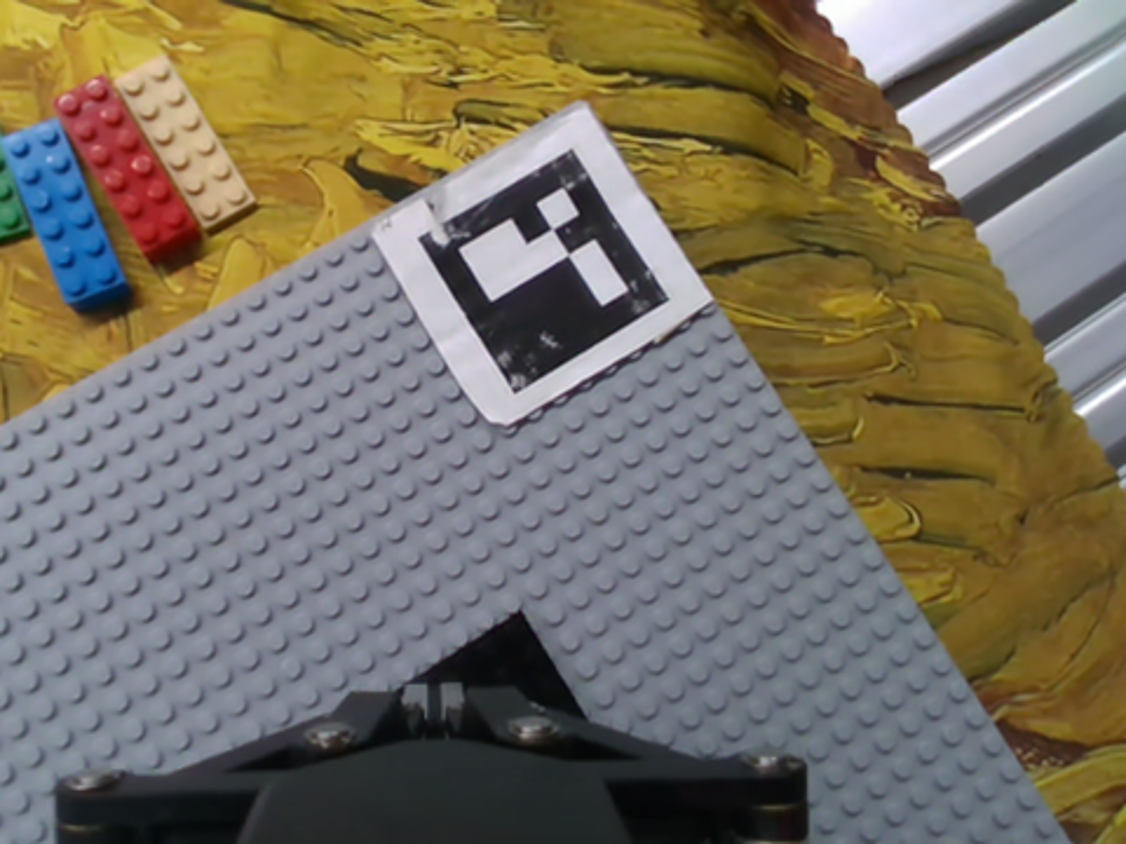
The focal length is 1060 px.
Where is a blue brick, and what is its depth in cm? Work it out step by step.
Location: (38, 153)
Opposite edges: (28, 130), (102, 305)
Apparent size = √((102 - 28)² + (305 - 130)²) = 190 px
Real size ≈ 4.9 cm
Depth = focal length · real size / apparent size = 1060 · 4.9 / 190 = 27.3 cm
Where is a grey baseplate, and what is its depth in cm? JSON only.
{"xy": [233, 538], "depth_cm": 26.9}
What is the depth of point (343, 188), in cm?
28.6
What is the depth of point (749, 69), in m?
0.294
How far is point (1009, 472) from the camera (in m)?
0.287
